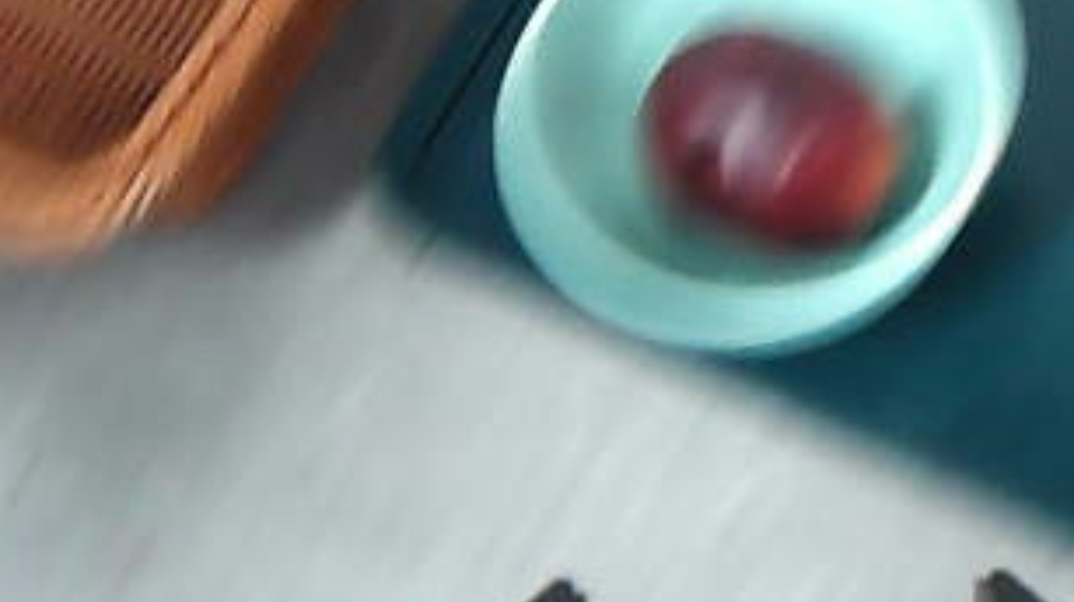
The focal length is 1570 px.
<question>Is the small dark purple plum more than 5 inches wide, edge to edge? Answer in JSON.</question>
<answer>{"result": false}</answer>
